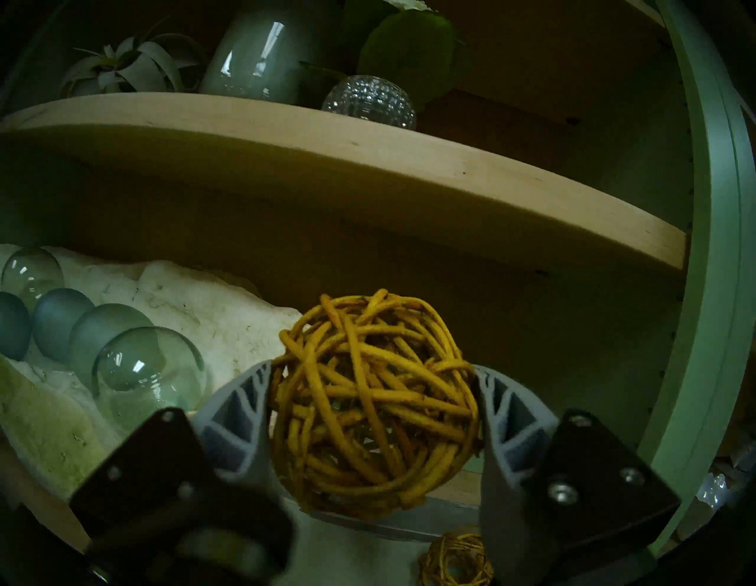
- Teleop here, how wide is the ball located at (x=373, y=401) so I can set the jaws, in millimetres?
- 66 mm or so.
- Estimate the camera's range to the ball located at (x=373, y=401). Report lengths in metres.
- It's 0.082 m away.
